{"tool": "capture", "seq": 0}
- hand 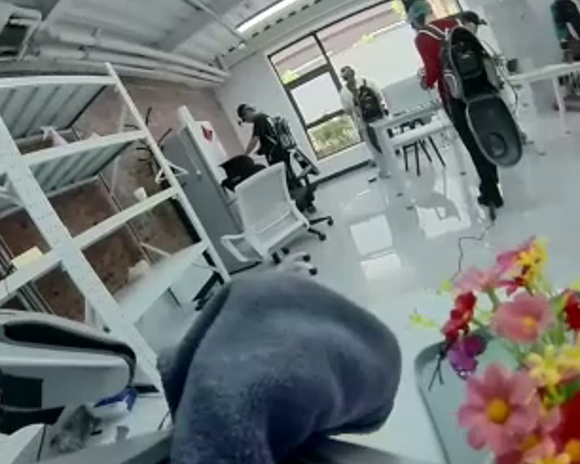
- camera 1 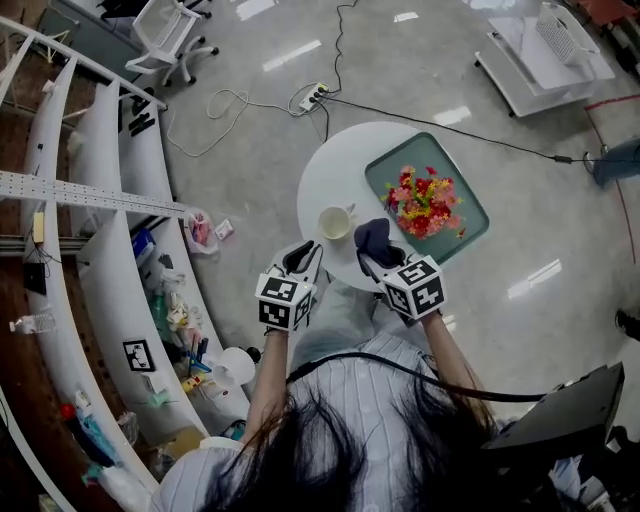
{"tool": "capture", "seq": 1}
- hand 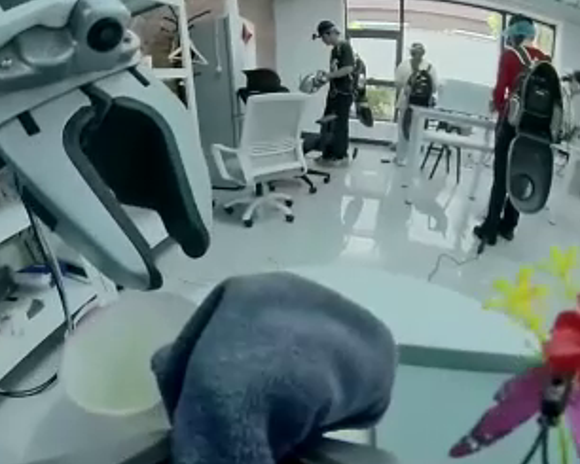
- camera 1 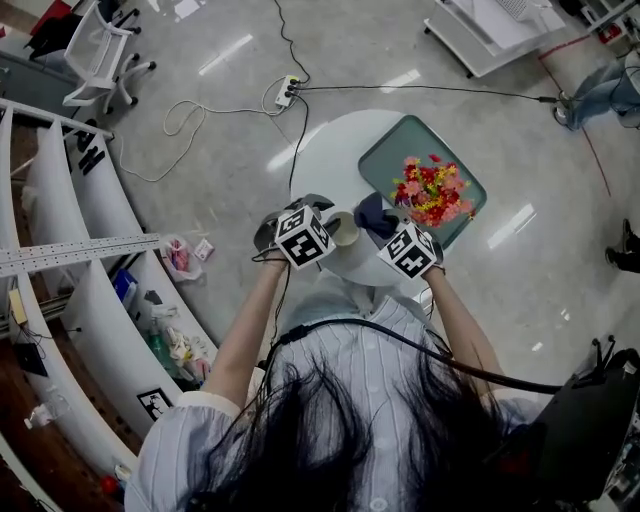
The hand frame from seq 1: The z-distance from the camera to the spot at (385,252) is 172.4 cm.
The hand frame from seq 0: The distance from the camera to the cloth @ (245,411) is 6.6 cm.
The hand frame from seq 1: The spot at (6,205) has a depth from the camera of 86.8 cm.
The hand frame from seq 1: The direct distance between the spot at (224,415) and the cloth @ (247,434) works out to 0.8 cm.
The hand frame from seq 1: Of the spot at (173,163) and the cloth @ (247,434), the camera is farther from the spot at (173,163).
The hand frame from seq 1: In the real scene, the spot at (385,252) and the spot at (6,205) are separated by 196.4 cm, point to point.
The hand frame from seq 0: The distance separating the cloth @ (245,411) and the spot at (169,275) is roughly 155.8 cm.
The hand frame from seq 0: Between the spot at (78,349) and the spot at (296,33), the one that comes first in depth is the spot at (78,349).
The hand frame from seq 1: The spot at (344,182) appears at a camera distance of 277.3 cm.
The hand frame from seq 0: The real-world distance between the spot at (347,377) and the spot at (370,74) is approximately 510.3 cm.
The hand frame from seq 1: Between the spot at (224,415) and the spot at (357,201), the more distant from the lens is the spot at (357,201).
